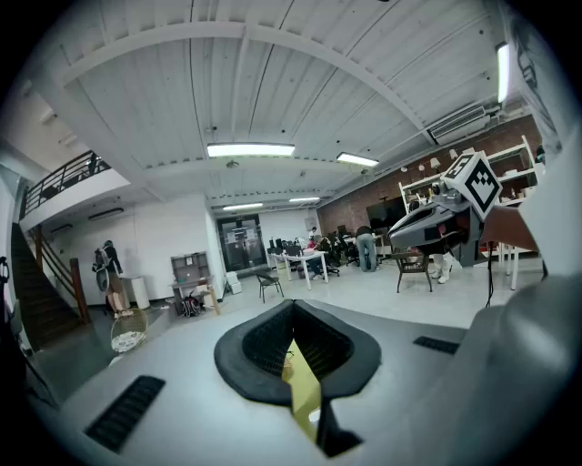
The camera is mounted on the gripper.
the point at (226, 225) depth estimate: 17.3 ft
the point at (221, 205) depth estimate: 13.5 ft
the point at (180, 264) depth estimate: 9.0 ft
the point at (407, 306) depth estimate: 4.8 ft
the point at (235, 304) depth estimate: 9.2 ft
